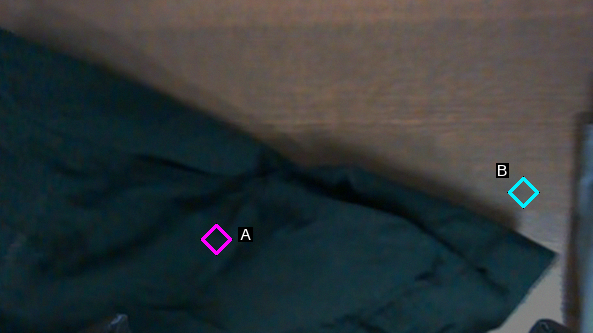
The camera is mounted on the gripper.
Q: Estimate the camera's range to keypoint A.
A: About 38.4 cm
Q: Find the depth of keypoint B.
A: About 37.0 cm
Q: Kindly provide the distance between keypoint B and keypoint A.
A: About 28.5 cm
